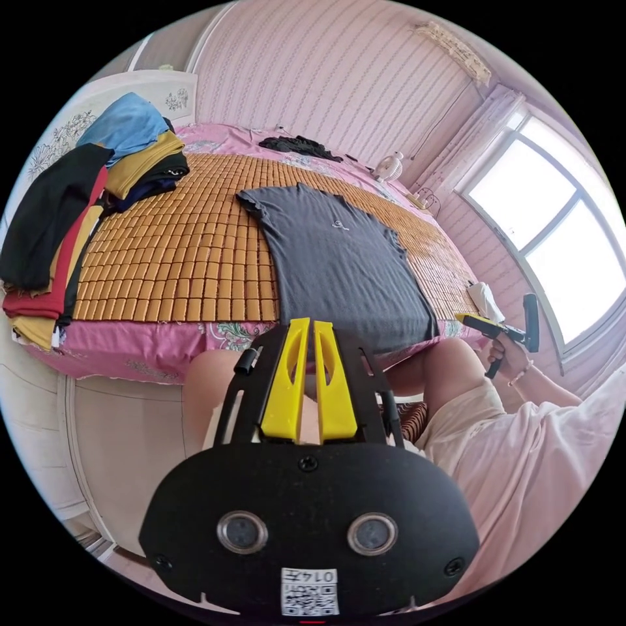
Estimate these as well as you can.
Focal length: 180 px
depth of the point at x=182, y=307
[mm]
Around 276 millimeters.
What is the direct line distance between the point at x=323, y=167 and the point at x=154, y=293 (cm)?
Around 123.5 centimeters.
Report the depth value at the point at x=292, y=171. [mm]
Around 746 millimeters.
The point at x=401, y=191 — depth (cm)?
Around 148.9 centimeters.
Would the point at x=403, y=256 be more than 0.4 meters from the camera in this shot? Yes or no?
Yes.
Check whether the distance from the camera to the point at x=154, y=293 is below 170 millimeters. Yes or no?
No.
